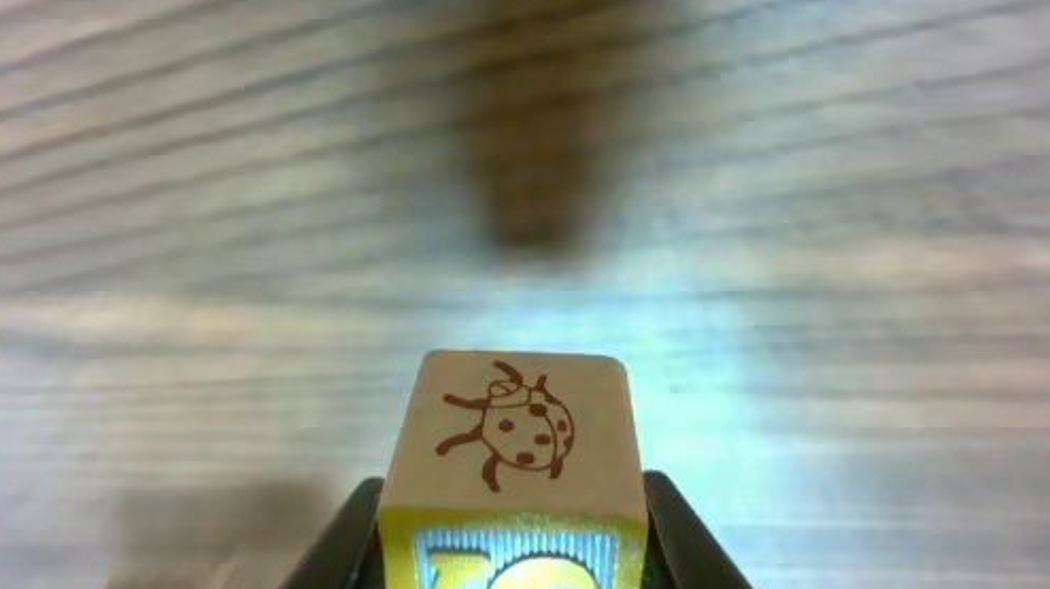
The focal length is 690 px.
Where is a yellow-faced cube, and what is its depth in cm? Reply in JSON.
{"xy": [513, 517], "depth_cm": 7.5}
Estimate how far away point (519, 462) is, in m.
0.083
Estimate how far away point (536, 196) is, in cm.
12.8
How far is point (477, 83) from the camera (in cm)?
12.0
